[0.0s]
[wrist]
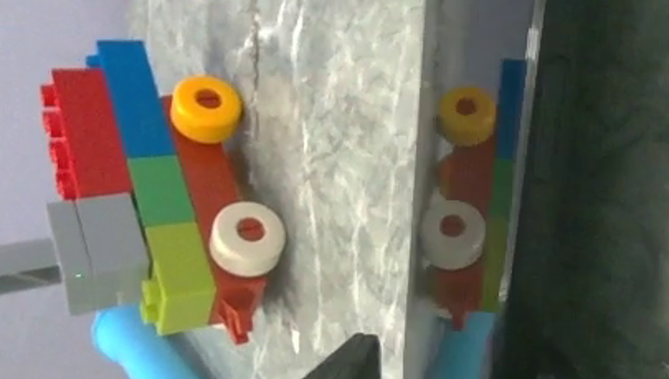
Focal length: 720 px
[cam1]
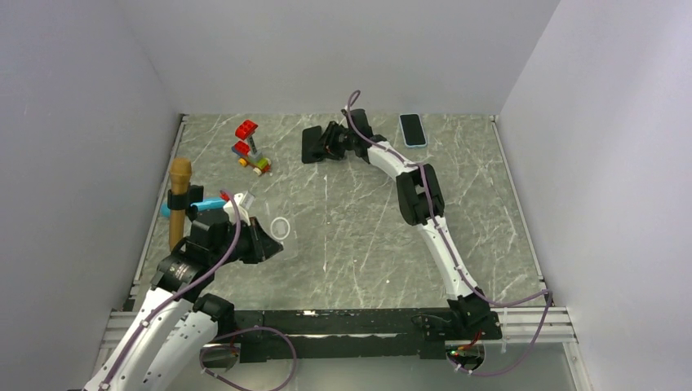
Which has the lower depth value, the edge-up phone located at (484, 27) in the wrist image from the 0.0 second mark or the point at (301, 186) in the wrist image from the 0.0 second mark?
the edge-up phone located at (484, 27) in the wrist image from the 0.0 second mark
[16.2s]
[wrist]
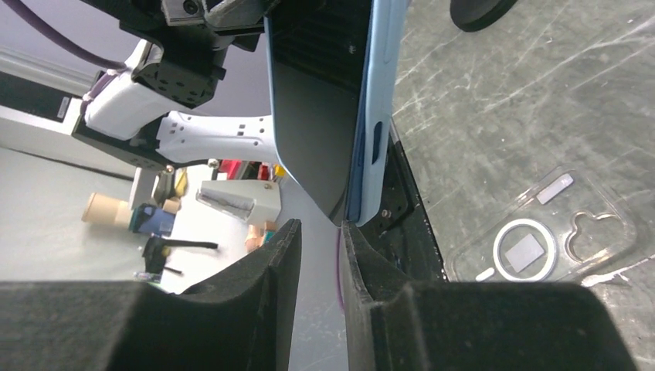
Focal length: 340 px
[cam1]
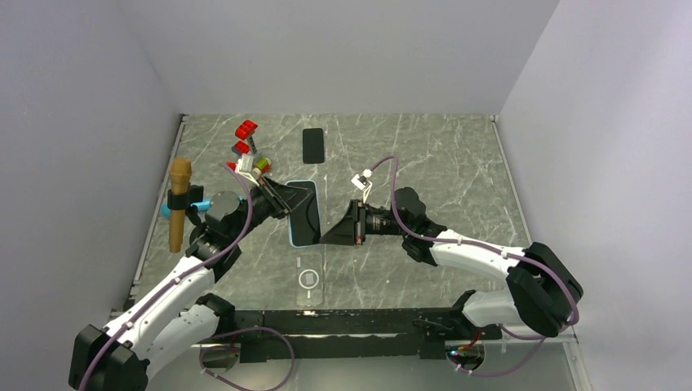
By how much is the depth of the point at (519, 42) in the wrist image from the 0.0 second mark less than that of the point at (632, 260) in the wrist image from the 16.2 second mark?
11.7 cm
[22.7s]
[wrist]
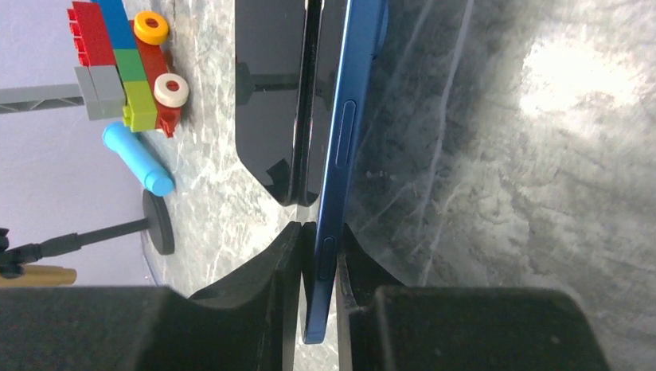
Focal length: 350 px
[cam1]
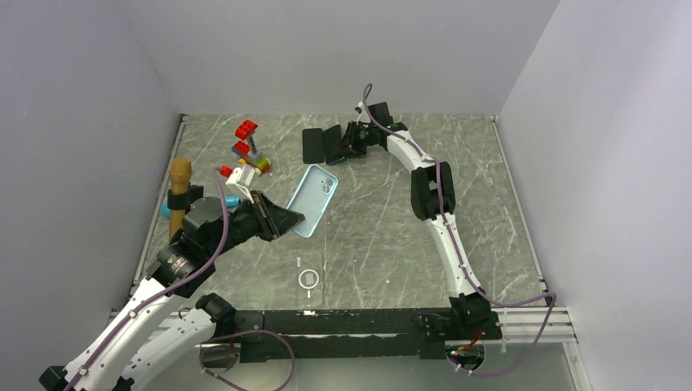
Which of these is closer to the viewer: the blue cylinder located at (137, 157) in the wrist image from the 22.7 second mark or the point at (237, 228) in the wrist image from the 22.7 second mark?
the point at (237, 228) in the wrist image from the 22.7 second mark
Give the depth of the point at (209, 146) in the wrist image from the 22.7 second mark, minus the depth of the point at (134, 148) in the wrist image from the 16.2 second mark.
-15.1 cm
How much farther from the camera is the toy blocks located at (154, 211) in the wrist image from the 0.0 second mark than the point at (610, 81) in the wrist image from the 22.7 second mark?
22.2 cm
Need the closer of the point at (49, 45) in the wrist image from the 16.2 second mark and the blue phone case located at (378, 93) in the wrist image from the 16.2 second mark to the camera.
the blue phone case located at (378, 93) in the wrist image from the 16.2 second mark
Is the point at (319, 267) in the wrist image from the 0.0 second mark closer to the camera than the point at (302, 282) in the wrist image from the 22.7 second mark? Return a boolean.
false
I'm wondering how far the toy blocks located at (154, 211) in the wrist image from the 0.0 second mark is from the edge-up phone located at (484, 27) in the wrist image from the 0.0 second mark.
20.6 cm
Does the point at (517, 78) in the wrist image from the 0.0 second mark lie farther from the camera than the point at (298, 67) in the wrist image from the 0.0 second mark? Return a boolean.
false
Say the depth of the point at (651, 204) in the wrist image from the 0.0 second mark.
11.3 cm
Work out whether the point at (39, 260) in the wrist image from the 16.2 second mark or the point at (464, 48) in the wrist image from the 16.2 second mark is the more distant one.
the point at (39, 260) in the wrist image from the 16.2 second mark
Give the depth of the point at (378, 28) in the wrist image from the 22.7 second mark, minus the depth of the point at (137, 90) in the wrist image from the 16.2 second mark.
-22.7 cm
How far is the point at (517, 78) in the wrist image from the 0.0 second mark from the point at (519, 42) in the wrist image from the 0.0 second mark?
0.5 cm
